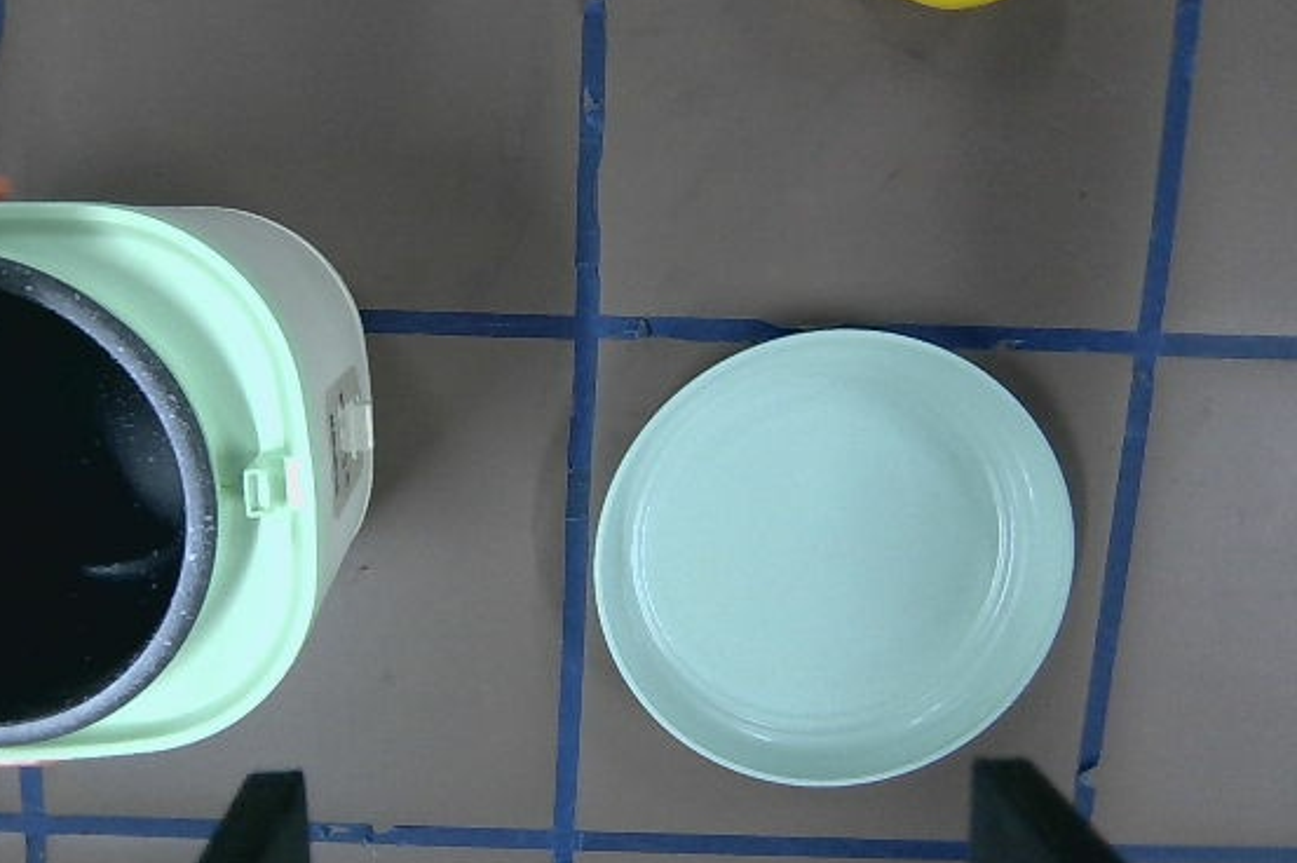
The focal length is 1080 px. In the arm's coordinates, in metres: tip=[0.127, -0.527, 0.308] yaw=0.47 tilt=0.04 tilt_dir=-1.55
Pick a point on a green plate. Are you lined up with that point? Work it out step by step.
Green plate: at (836, 552)
Going straight down, the gripper lands at: (592, 438)
Error right in the picture ≈ 0.106 m
Error up in the picture ≈ -0.053 m
Picture right, in the arm's axes = (cos(yaw), sin(yaw)) = (cos(0.47), sin(0.47)) = (0.892, 0.453)
Picture up, in the arm's axes = (-sin(yaw), cos(yaw)) = (-0.453, 0.892)
Move = error right * picture right + error up * picture up = 0.106 * (0.892, 0.453) + (-0.053) * (-0.453, 0.892) = (0.119, 0.001) m
Target = tip + move = (0.127, -0.527) + (0.119, 0.001) = (0.246, -0.526) m
Length of the move = sqrt(0.119^2 + 0.001^2) = 0.119 m
Lined up (within 0.02 m)? 0.119 >= 0.02, so no
